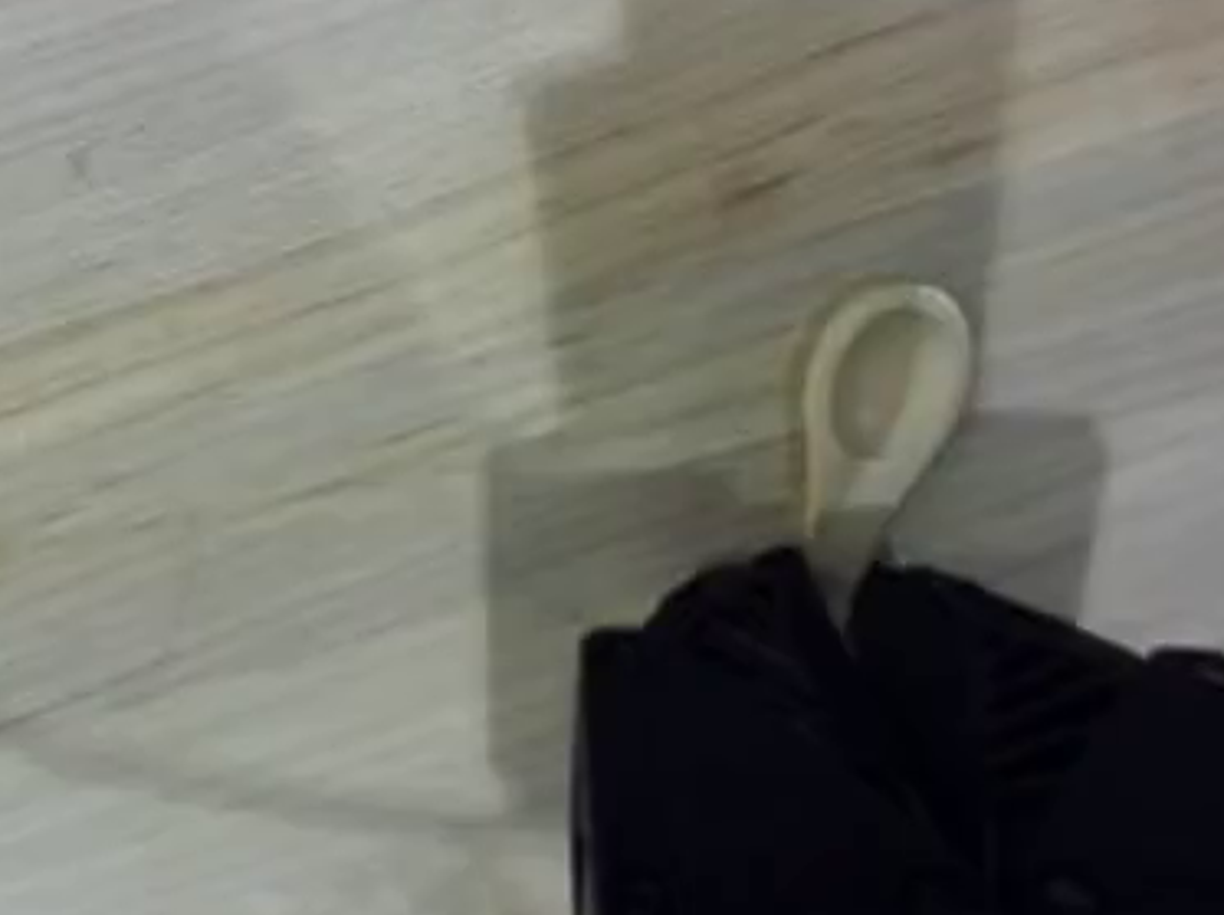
Q: Width across the small wooden spoon seen at <877, 411>, please.
A: 27 millimeters
Q: How long is the small wooden spoon seen at <877, 411> please?
A: 43 millimeters
Q: How far is the small wooden spoon seen at <877, 411> from where the picture was taken?
A: 196 millimeters
